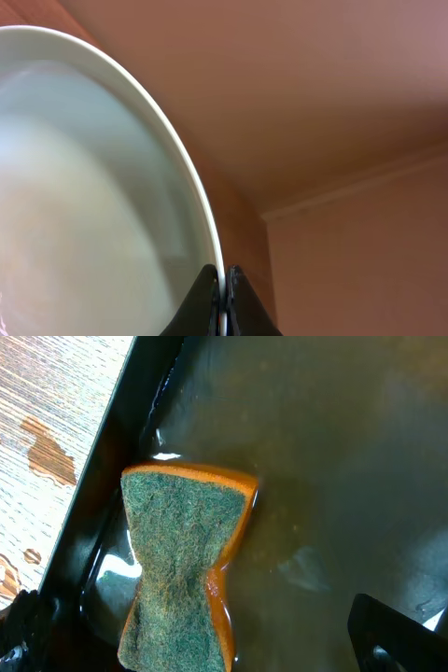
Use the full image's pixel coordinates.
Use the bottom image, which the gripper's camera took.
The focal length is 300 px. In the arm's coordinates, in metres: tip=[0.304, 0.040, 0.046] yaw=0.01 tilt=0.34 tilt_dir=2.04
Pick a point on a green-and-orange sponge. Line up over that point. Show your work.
Green-and-orange sponge: at (185, 560)
Spot straight below the gripper: (214, 557)
Offset right in the image ~ -0.009 m
Offset up in the image ~ 0.008 m
Image right, in the arm's axes = (cos(yaw), sin(yaw)) = (cos(0.01), sin(0.01)) = (1.000, 0.010)
Image up, in the arm's axes = (-sin(yaw), cos(yaw)) = (-0.010, 1.000)
Move = offset right * image right + offset up * image up = -0.009 * (1.000, 0.010) + 0.008 * (-0.010, 1.000) = (-0.009, 0.008) m
New position = tip + move = (0.304, 0.040) + (-0.009, 0.008) = (0.295, 0.048) m
Distance to move = sqrt((-0.009)**2 + 0.008**2) = 0.012 m
Lined up before the move (within 0.02 m)? 0.012 < 0.02, so yes
